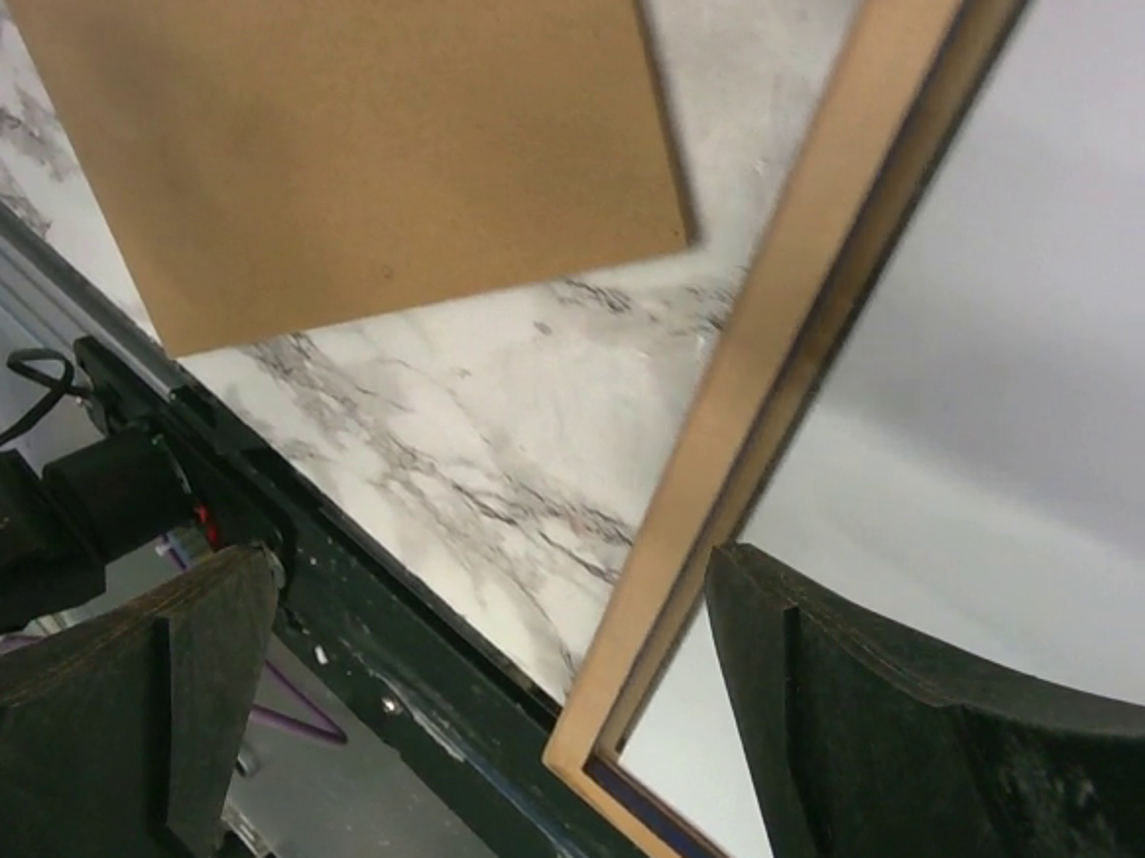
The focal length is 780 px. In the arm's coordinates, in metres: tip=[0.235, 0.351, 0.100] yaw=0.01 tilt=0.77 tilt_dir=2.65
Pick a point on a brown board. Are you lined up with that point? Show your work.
Brown board: pixel (311, 154)
Going straight down, the gripper lands at: (666, 432)
Gap right in the picture ~ -0.149 m
Gap up in the picture ~ 0.051 m
Picture right, in the arm's axes = (cos(yaw), sin(yaw)) = (cos(0.01), sin(0.01)) = (1.000, 0.010)
Picture up, in the arm's axes = (-sin(yaw), cos(yaw)) = (-0.010, 1.000)
Move = gap right * picture right + gap up * picture up = -0.149 * (1.000, 0.010) + 0.051 * (-0.010, 1.000) = (-0.150, 0.050) m
New position = tip + move = (0.235, 0.351) + (-0.150, 0.050) = (0.085, 0.401) m
Length of the move = sqrt((-0.150)**2 + 0.050**2) = 0.158 m
Lined up (within 0.02 m)? 0.158 >= 0.02, so no
